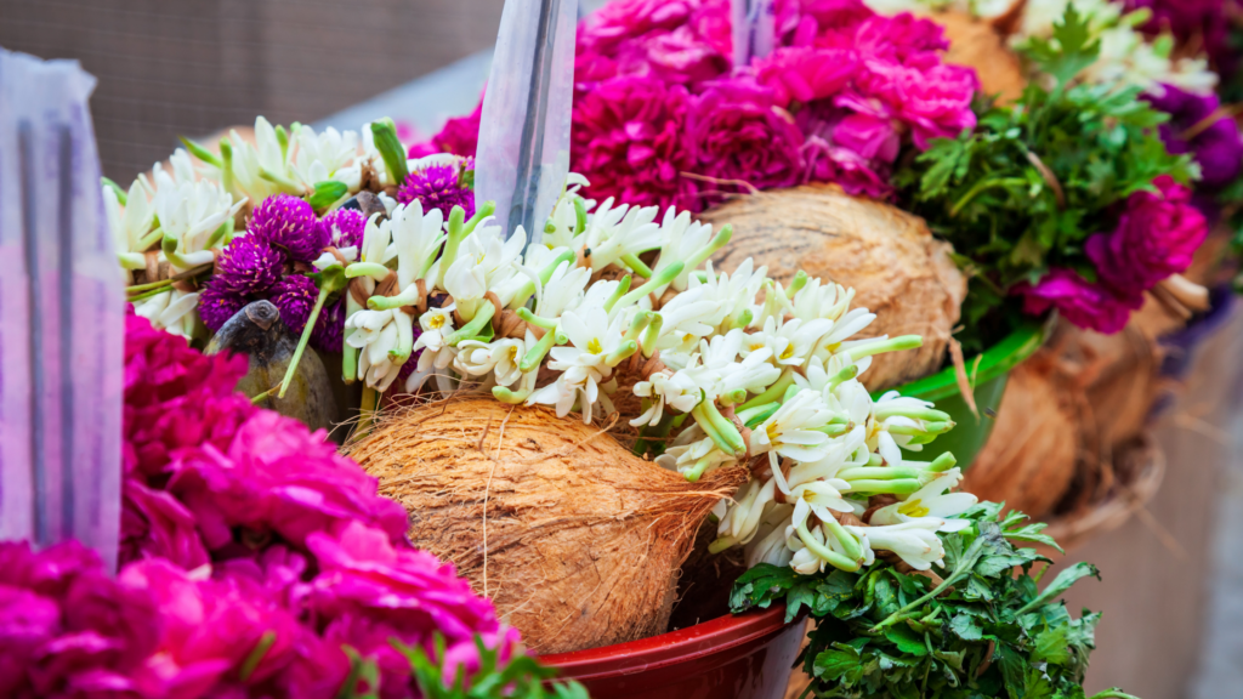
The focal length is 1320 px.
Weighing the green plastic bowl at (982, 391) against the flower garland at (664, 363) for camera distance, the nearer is the flower garland.
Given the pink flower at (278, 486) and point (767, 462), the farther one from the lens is point (767, 462).
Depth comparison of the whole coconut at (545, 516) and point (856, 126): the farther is point (856, 126).
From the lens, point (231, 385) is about 41.0 cm away.
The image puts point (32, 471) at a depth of 36.2 cm.
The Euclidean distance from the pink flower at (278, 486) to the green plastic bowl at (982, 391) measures 44.1 cm.
